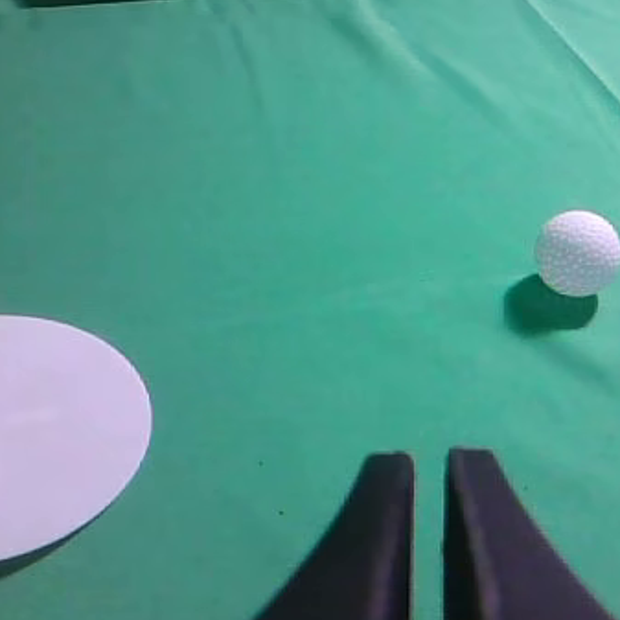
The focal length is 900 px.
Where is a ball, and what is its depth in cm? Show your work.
Position in the image: (580, 249)
Edges: (579, 212), (579, 297)
Apparent size = 297 − 212 = 85 px
Real size ≈ 3.8 cm
Distance from the camera = focal length × real size / apparent size = 900 × 3.8 / 85 = 40.2 cm
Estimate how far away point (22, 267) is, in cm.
42.3
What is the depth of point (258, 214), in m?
0.465
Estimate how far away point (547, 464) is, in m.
0.347
